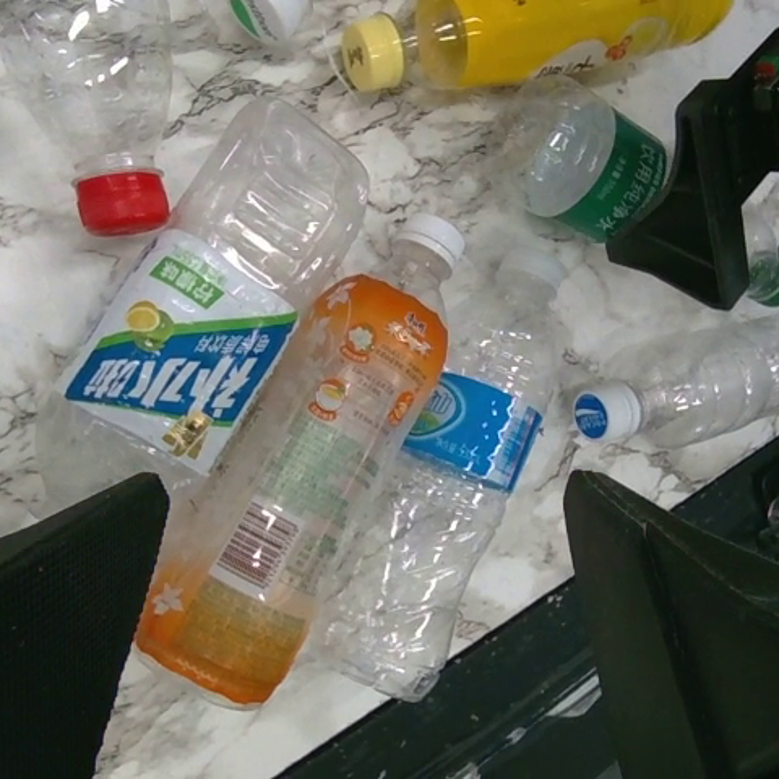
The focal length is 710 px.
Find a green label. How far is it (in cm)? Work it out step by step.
Pixel: (632, 177)
Edge pixels: (589, 235), (648, 134)
Size in the image = √((648 − 589)² + (235 − 134)²) = 117 px
True size ≈ 5.6 cm
Depth = focal length × true size / size in the image = 710 × 5.6 / 117 = 34.0 cm
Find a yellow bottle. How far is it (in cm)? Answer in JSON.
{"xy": [474, 41], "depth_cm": 31.8}
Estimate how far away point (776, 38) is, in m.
0.27
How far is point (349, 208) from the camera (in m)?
0.28
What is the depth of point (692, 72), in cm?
45.6
